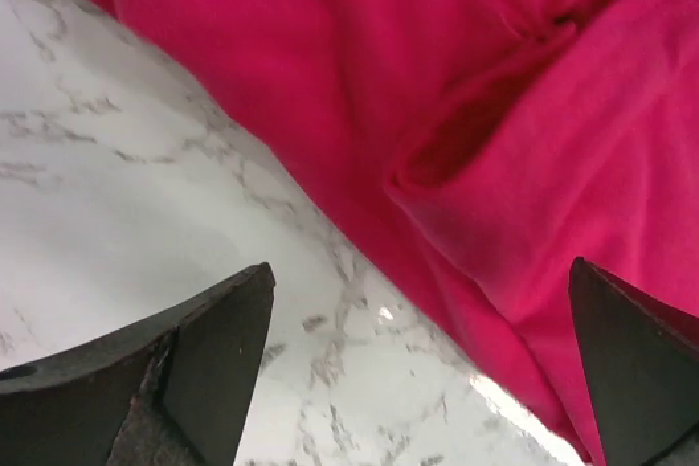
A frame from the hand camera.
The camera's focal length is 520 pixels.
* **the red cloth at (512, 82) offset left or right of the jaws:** Right: 29 mm
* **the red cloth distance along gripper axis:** 52 mm
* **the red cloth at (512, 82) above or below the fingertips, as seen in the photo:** Above
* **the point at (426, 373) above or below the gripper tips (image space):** Below
